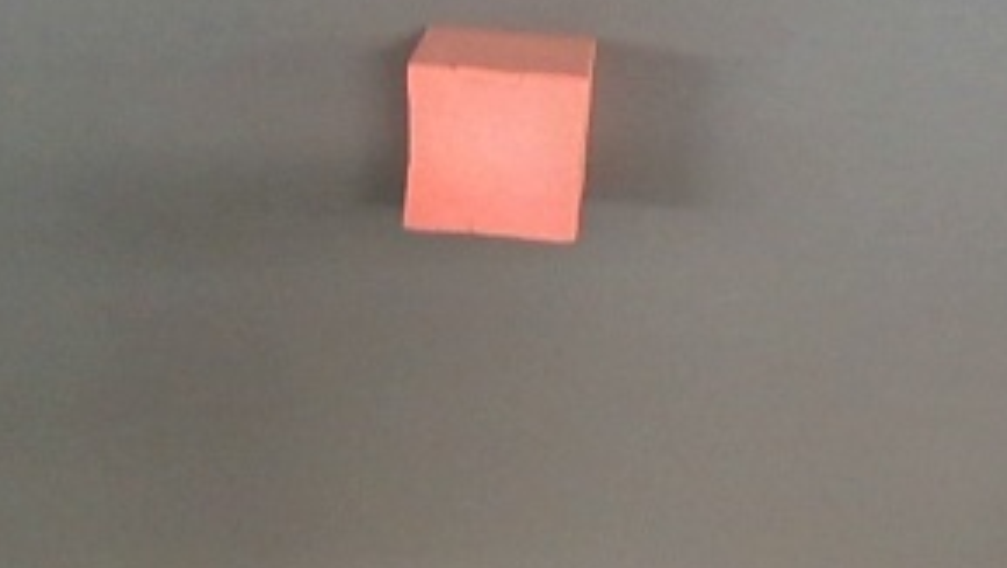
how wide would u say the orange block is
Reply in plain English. I'd estimate 5.9 cm.
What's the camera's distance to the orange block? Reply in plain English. It's about 44.7 cm away.
